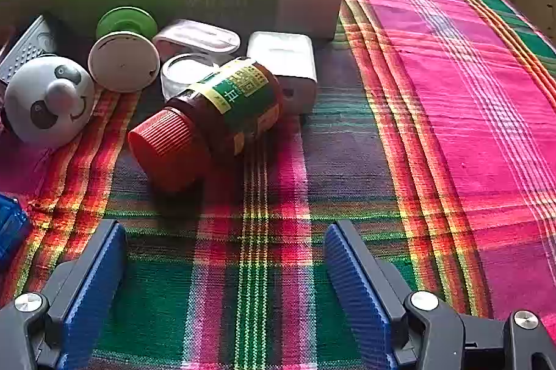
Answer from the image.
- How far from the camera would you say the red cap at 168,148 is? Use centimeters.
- 12.2 centimeters.
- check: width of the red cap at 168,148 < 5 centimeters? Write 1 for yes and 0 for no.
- 1
